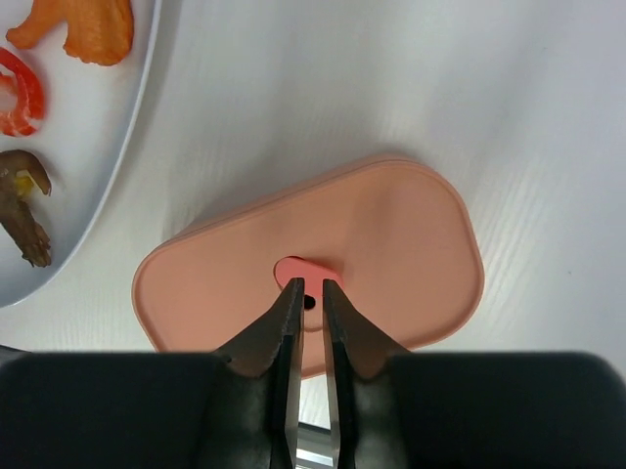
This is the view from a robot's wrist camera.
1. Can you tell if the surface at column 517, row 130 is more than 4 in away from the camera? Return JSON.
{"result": true}
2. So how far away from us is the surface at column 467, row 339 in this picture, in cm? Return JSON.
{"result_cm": 26.2}
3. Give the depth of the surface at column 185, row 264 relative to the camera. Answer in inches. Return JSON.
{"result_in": 8.2}
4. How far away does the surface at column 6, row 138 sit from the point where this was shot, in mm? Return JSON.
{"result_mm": 233}
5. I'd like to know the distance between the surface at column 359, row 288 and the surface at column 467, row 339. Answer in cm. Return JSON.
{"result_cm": 10.8}
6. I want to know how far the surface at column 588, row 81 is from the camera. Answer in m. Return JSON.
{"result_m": 0.206}
